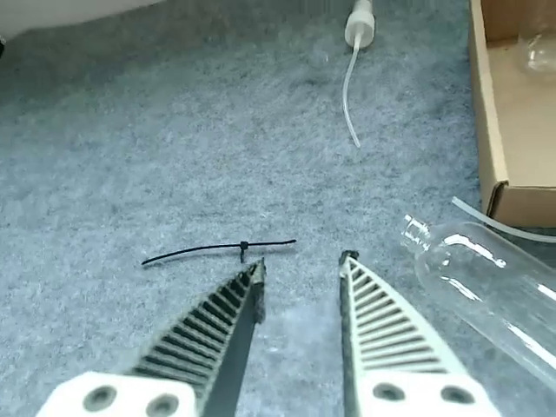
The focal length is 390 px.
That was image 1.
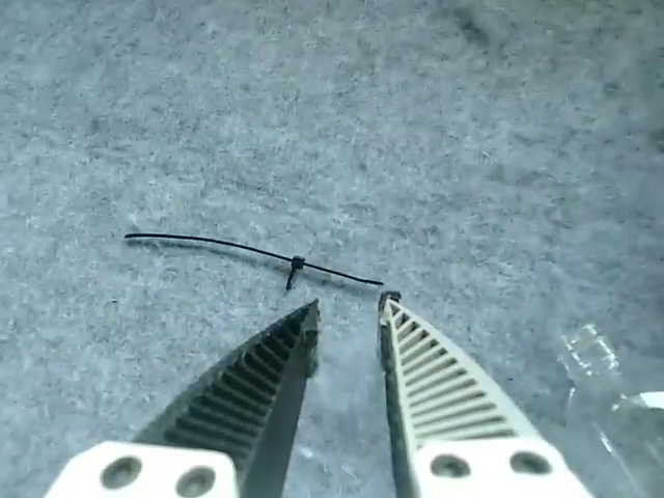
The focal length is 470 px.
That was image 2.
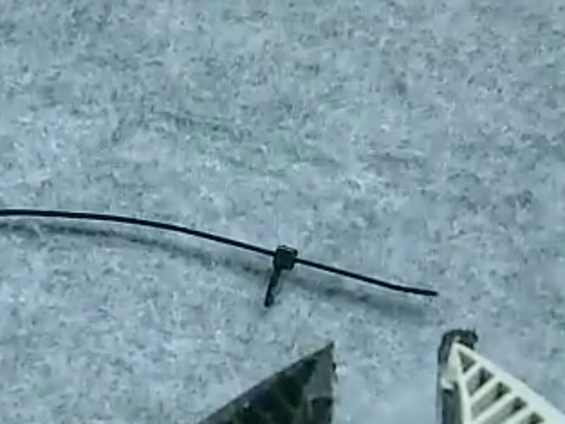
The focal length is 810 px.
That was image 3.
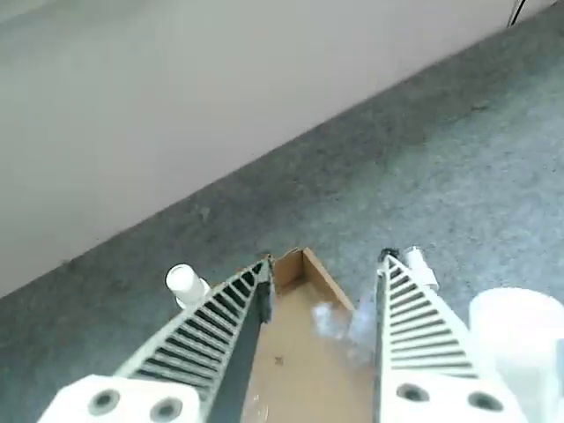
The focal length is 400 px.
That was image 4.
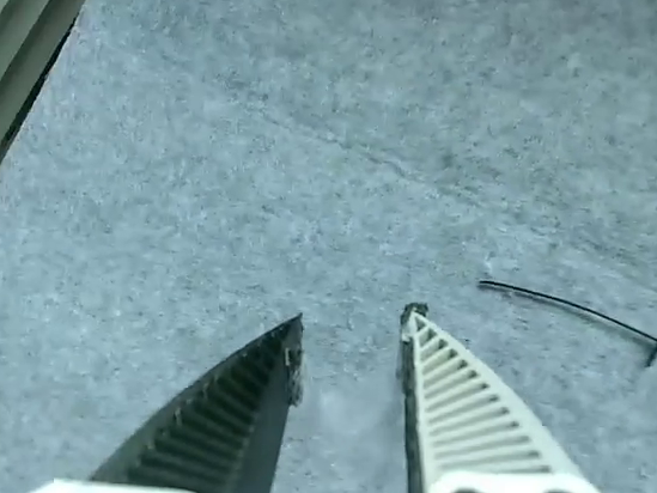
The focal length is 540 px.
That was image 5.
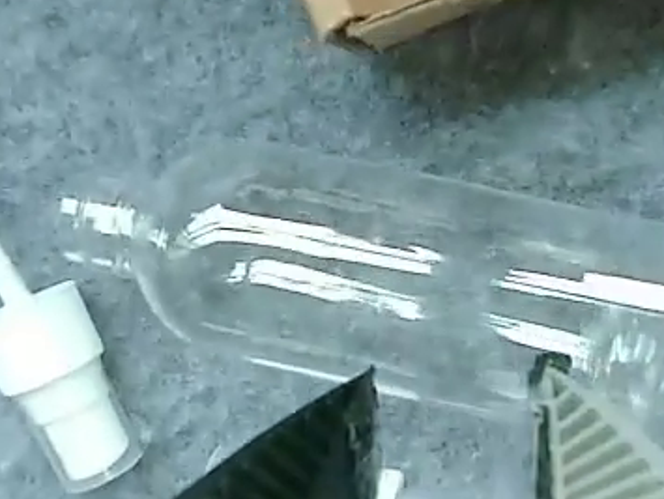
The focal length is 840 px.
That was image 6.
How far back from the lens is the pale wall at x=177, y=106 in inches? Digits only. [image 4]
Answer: 15.5
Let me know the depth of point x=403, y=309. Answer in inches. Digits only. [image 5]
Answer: 10.1
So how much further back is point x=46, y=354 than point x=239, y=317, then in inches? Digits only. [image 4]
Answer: 10.7
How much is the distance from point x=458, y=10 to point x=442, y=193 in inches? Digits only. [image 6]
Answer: 1.5
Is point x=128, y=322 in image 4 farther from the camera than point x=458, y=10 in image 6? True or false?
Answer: True.
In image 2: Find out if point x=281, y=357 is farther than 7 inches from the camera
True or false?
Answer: False.
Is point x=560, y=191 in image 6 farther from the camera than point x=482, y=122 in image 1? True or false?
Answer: False.
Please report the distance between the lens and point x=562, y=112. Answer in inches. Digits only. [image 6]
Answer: 6.4
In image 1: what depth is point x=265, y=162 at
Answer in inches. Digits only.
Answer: 11.1
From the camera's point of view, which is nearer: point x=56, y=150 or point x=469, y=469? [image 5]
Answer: point x=469, y=469
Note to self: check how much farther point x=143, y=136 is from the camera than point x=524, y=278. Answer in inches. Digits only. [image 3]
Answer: 1.2
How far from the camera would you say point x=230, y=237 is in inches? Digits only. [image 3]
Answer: 7.5
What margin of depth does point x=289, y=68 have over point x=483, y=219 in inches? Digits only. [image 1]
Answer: 4.5
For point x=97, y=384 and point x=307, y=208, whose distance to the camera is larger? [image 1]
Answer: point x=307, y=208
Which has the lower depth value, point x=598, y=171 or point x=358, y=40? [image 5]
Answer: point x=598, y=171
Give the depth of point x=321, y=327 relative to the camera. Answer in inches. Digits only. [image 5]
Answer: 10.5
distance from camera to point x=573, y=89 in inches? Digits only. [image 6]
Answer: 6.4
